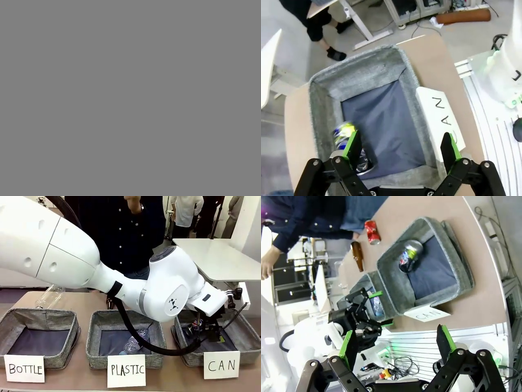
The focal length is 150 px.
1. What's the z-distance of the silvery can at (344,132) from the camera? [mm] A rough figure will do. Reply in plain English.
The depth of the silvery can at (344,132) is 320 mm.
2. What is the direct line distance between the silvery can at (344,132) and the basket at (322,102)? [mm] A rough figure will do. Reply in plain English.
Straight-line distance, the silvery can at (344,132) to the basket at (322,102): 90 mm.
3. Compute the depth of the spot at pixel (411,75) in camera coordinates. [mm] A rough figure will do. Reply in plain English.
From the lens, the spot at pixel (411,75) is about 260 mm away.
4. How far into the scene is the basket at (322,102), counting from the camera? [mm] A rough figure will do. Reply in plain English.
The distance from the camera to the basket at (322,102) comes out to 331 mm.
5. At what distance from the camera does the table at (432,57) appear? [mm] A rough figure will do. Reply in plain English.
The camera sees the table at (432,57) at a depth of 346 mm.
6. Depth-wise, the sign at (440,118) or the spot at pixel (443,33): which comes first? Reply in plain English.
Comparing the sign at (440,118) with the spot at pixel (443,33), the nearer to the camera is the sign at (440,118).
